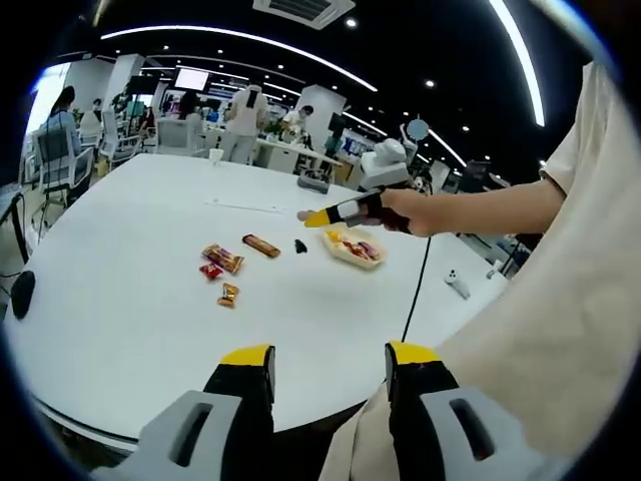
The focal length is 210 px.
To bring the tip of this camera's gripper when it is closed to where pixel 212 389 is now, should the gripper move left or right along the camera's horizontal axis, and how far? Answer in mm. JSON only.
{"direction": "left", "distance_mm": 42}

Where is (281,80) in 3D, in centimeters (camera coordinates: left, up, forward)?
(129.9, 482.3, 472.6)

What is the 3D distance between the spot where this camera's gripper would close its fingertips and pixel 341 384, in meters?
0.184

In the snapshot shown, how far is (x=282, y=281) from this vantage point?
0.391m

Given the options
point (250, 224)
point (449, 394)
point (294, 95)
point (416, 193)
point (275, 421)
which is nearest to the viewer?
point (449, 394)

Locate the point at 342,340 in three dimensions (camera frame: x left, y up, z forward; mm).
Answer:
(-25, -150, 318)

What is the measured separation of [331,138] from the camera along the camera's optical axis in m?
3.758

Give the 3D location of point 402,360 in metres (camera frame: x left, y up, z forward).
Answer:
(-0.035, -0.053, 0.085)

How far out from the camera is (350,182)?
4856 millimetres

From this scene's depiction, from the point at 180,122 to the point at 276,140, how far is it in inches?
68.94

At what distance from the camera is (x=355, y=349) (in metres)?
0.310

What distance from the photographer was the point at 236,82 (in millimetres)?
4427

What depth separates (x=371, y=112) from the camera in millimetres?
5158

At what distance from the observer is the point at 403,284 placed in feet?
1.813

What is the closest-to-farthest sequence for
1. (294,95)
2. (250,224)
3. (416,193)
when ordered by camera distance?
(416,193) → (250,224) → (294,95)

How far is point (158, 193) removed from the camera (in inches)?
18.73

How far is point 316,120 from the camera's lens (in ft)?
16.689

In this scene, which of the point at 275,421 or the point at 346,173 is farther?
the point at 346,173

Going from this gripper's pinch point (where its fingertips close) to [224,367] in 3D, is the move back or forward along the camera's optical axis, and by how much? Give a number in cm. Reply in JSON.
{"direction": "back", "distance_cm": 4.6}

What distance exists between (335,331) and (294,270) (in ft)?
0.522

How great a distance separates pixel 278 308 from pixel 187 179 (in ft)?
2.061

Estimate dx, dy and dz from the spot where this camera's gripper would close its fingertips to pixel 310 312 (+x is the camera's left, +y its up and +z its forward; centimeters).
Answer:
(2.4, -6.1, 22.5)

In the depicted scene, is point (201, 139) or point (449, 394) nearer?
point (449, 394)

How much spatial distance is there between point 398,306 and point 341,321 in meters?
0.171

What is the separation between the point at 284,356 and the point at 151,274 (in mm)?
255

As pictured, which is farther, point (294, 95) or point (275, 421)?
point (294, 95)

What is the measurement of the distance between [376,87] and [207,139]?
355.0 centimetres
